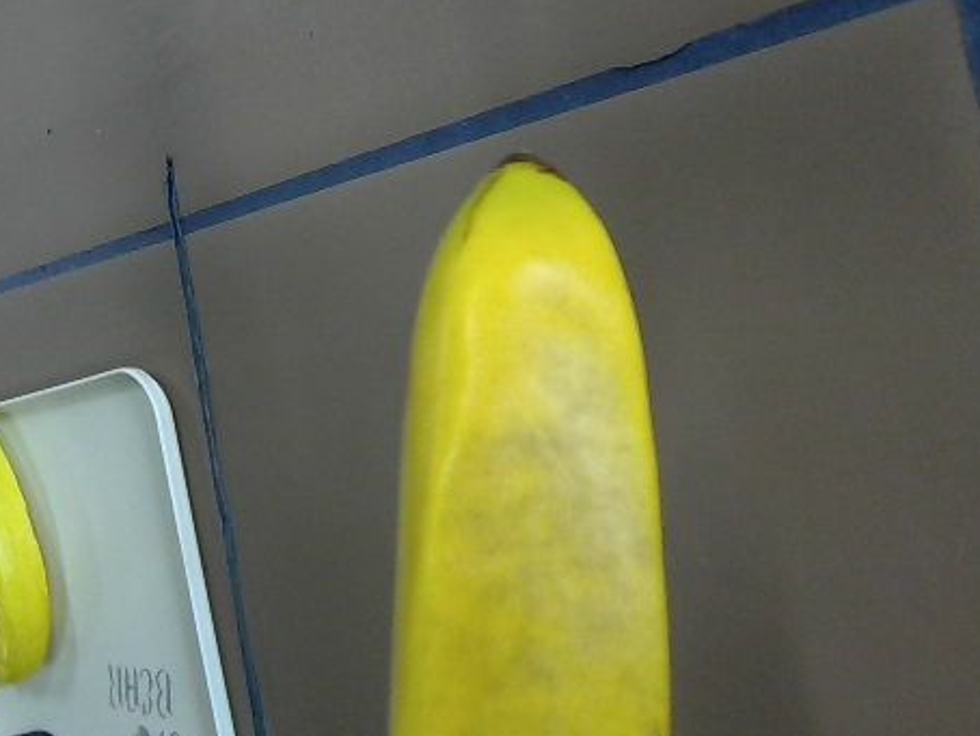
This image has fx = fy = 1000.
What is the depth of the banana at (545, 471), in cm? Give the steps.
True size ≈ 3.6 cm
Edges: (402, 471), (655, 471)
Apparent size = 655 − 402 = 253 px
Distance = focal length × true size / apparent size = 1000 × 3.6 / 253 = 14.2 cm
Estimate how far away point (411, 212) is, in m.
0.427
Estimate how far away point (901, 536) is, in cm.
29.9
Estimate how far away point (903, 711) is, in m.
0.303
